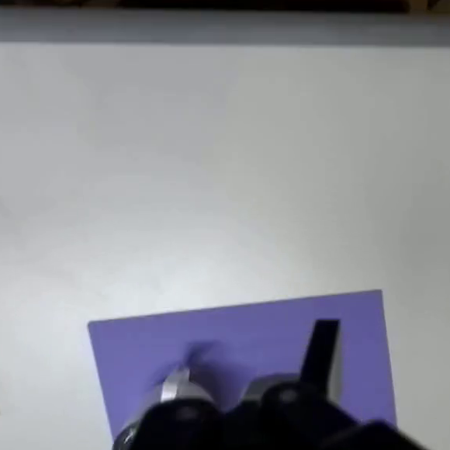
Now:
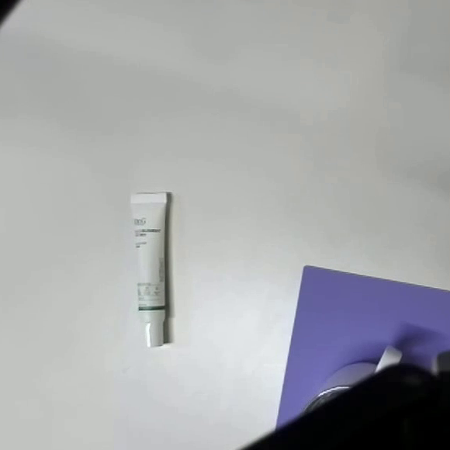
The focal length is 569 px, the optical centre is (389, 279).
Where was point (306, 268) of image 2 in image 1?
[90, 324]
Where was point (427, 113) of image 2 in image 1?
[145, 170]
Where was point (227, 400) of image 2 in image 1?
[66, 441]
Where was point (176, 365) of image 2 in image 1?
[10, 426]
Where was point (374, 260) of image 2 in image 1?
[144, 300]
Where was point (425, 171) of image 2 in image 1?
[160, 218]
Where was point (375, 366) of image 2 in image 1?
[173, 383]
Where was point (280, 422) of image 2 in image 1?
[116, 443]
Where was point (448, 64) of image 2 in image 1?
[147, 124]
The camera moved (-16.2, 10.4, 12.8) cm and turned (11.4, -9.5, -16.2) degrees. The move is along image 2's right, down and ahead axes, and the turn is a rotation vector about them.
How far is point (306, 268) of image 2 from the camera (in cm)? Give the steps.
Same point in image 1: (90, 324)
Lens distortion: small
Corrected for the turn = (90, 324) rotated by (-11.4, 9.5, 16.2) degrees = (180, 363)
Parallax in x = 180 - 306 = -126 px
Pixels from centre = 180 - 389 = -209 px
Depth = (focal length * move right - pixels from centre * move ahead) / parallax = (569 * (-16.2) - (-209) * 12.8) / (-126) = (-9217.8 - (-2675.2)) / (-126) = -6542.6 / (-126) = 51.9 cm
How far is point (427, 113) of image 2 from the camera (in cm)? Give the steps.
Same point in image 1: (145, 170)
Lens distortion: small
Corrected for the turn = (145, 170) rotated by (-11.4, 9.5, 16.2) degrees = (275, 240)
Parallax in x = 275 - 427 = -152 px
Pixels from centre = 275 - 389 = -114 px
Depth = (focal length * move right - pixels from centre * move ahead) / parallax = (569 * (-16.2) - (-114) * 12.8) / (-152) = (-9217.8 - (-1459.2)) / (-152) = -7758.6 / (-152) = 51.0 cm
